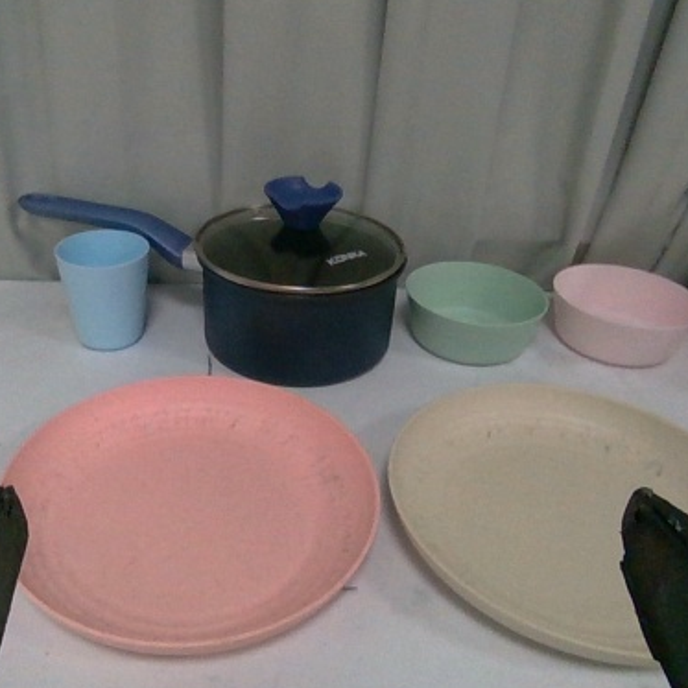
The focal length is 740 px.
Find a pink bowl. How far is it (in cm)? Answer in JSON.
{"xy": [629, 301], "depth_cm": 67.1}
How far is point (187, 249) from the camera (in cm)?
62.7
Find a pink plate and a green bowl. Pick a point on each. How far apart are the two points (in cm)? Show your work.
Pink plate: pixel (201, 511), depth ≈ 45.7 cm
Green bowl: pixel (473, 327), depth ≈ 58.8 cm
Gap across the image ≈ 24.0 cm
Depth gap = 58.8 − 45.7 = 13.1 cm
Total distance = √(gap across the image² + depth gap²) = √(24.0² + 13.1²) = 27.3 cm
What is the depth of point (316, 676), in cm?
36.5
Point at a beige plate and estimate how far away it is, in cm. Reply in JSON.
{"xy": [513, 476], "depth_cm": 48.6}
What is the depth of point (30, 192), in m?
0.666
